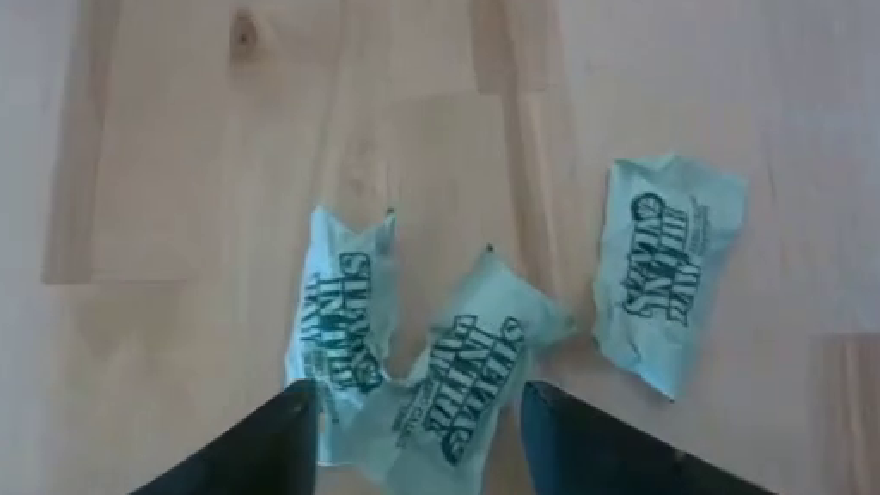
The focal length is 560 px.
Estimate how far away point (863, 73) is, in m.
0.138
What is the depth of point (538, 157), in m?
0.136
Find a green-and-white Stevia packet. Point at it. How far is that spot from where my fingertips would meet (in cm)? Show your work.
Where the fingertips would meet: at (422, 405), depth ~ 11.0 cm
Green-and-white Stevia packet: at (672, 224), depth ~ 12.6 cm
Ahead = object depth - fingertip depth = 12.6 - 11.0 = 1.6 cm
Right of the fingertips ~ 5.9 cm
Down from the fingertips ~ -3.8 cm
Straight-line distance = sqrt(ahead**2 + right**2 + down**2) = sqrt(1.6**2 + 5.9**2 + (-3.8)**2) = 7.2 cm
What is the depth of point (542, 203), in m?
0.133
